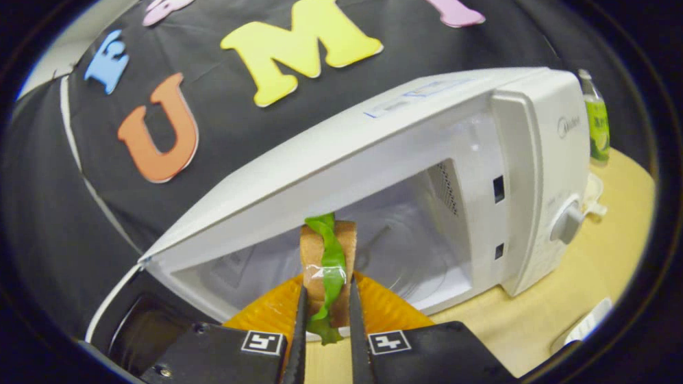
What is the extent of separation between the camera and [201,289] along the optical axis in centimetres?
18.6

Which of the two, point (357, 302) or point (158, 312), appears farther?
point (158, 312)

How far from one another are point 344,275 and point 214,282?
0.20 m

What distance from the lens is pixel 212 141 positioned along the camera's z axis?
478mm

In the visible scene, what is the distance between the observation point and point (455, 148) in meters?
0.11

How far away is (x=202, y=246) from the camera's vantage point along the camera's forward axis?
13.4cm

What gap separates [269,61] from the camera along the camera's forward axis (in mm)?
413

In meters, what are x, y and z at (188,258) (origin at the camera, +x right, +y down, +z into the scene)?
(-0.124, 0.063, 0.140)

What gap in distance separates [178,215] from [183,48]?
56.3cm

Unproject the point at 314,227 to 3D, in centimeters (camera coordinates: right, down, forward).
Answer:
(-1.6, 2.4, 12.7)

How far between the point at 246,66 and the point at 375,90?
1.071ft

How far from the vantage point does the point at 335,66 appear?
42.6cm

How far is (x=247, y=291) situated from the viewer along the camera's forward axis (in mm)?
259

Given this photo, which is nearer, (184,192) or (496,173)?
(496,173)

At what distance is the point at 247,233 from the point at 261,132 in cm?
43.6

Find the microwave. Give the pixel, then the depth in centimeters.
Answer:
[429, 137], 10.9 centimeters

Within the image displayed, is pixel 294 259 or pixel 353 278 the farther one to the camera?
pixel 294 259

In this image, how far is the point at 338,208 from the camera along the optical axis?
125mm
